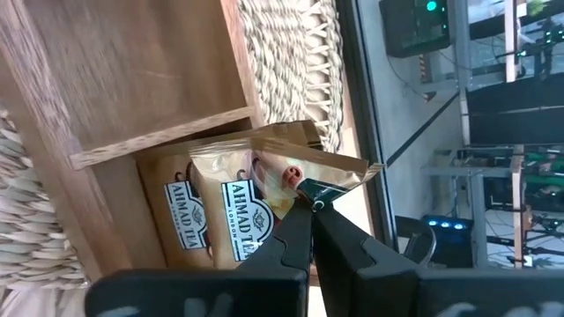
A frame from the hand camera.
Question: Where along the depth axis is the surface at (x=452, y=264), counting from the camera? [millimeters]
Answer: Close to 2828 mm.

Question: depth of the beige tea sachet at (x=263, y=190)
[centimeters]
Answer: It's about 10.7 cm away.

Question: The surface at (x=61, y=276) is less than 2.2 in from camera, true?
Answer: no

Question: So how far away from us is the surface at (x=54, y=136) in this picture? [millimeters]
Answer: 76 mm.

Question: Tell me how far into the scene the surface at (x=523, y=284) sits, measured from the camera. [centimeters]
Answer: 3.6 cm.

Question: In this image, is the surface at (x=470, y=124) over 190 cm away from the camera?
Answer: yes

